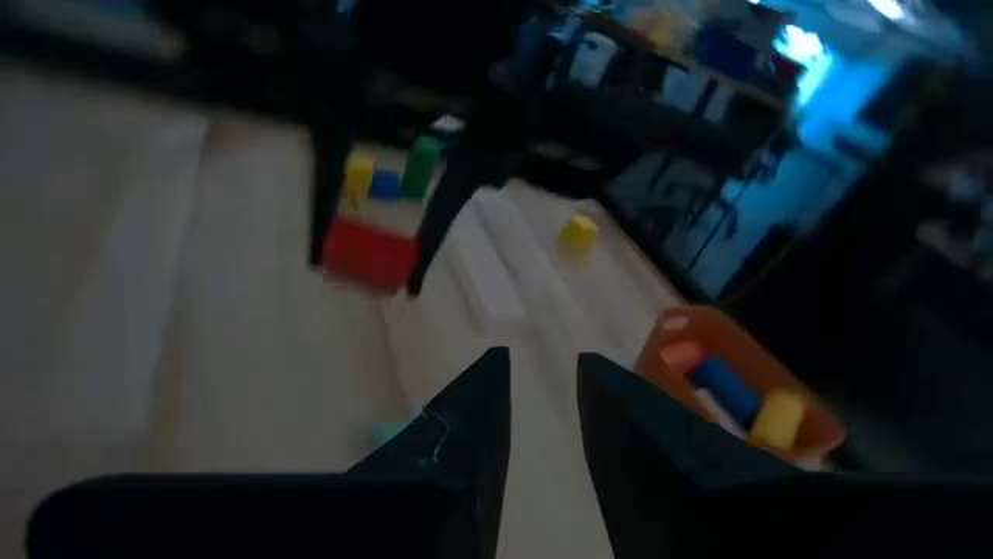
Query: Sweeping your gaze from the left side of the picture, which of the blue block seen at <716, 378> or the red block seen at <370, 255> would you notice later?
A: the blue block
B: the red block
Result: A
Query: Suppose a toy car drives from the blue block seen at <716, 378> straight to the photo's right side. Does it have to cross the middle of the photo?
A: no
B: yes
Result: A
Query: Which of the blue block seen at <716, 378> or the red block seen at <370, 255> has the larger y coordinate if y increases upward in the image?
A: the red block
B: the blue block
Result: A
